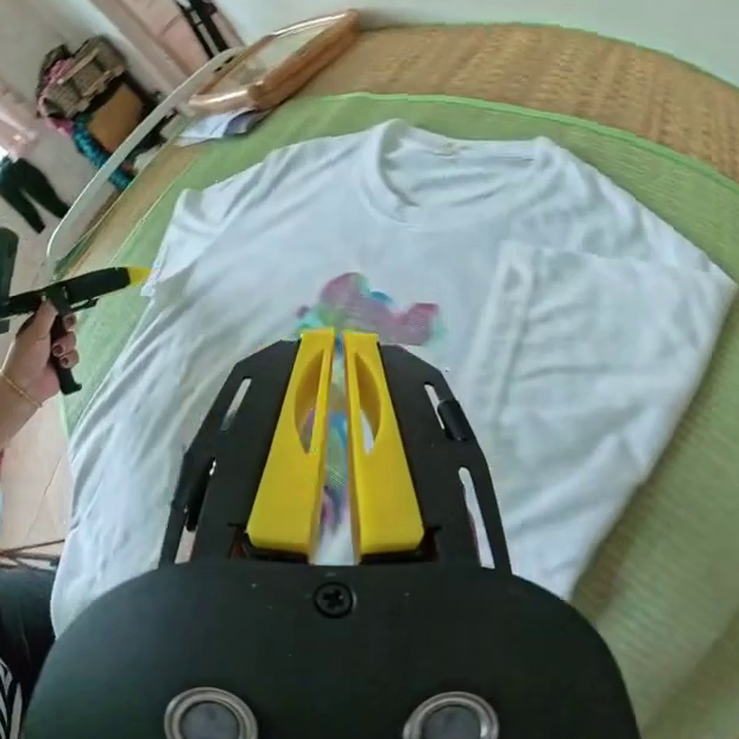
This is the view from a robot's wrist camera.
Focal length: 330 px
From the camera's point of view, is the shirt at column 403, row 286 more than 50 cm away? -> No
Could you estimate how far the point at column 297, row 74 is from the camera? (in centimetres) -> Approx. 46.4 cm
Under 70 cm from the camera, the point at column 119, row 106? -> No
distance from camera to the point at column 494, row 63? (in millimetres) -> Approx. 338 mm
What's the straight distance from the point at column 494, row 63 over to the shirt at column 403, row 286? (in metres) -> Approx. 0.401 m
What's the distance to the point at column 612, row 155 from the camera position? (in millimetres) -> Approx. 242 mm
